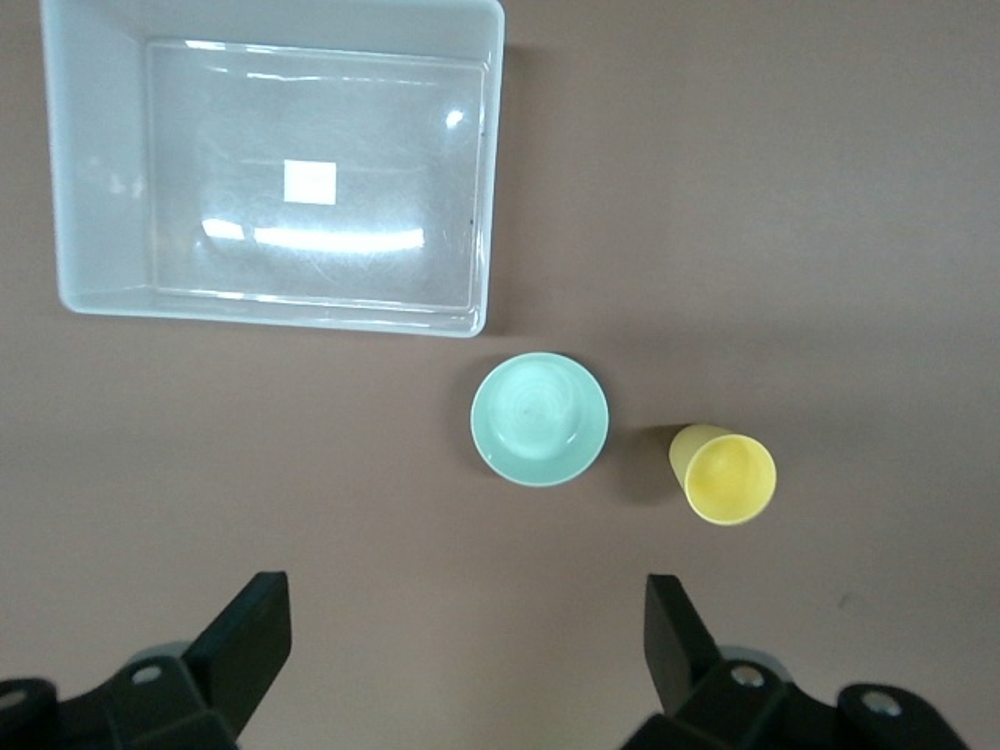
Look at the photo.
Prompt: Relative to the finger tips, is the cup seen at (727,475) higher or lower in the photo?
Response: The cup seen at (727,475) is higher in the photo.

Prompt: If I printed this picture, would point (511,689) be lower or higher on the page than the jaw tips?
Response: Point (511,689) is lower in the picture.

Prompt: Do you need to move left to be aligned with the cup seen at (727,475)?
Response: no

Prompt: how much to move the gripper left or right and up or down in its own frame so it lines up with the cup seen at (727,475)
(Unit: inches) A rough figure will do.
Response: Shift 8 inches to the right and 2 inches down.

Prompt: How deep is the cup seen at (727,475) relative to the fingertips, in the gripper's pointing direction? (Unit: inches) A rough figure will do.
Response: Looks like 15 inches.

